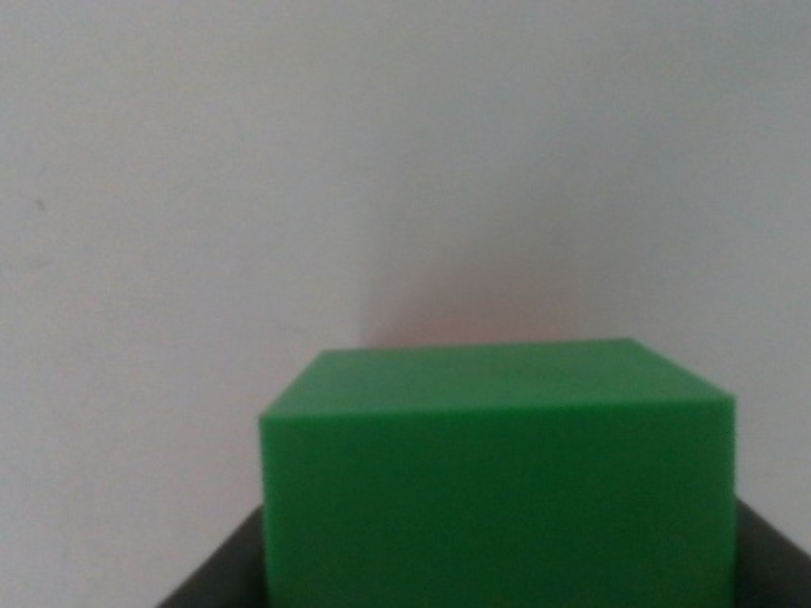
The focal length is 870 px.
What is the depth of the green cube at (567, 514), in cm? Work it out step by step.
Real size ≈ 5.5 cm
Edges: (265, 514), (733, 514)
Apparent size = 733 − 265 = 468 px
Distance = focal length × real size ÷ apparent size = 870 × 5.5 ÷ 468 = 10.2 cm
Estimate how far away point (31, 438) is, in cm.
18.8
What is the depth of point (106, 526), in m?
0.191
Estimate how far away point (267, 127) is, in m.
0.184
